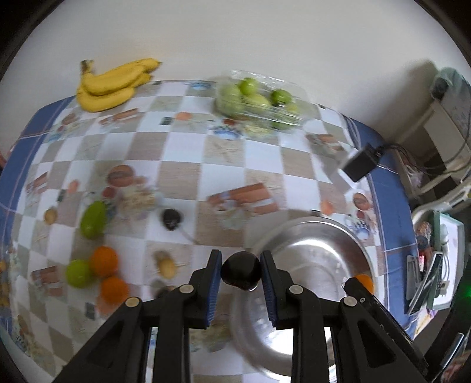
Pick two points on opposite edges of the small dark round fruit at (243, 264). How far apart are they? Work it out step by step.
True size ≈ 2.5 cm
Edges: (235, 287), (249, 252)
Apparent size = sqrt((249 - 235)^2 + (287 - 252)^2) = 38 px
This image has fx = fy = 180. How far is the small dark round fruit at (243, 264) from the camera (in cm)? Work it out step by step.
Depth = focal length * true size / apparent size = 180 * 2.5 / 38 = 11.8 cm
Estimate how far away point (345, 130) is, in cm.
39.5
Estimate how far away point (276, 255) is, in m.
0.239
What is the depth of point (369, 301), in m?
0.115
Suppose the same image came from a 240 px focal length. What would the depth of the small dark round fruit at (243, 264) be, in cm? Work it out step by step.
Depth = focal length * true size / apparent size = 240 * 2.5 / 38 = 15.8 cm
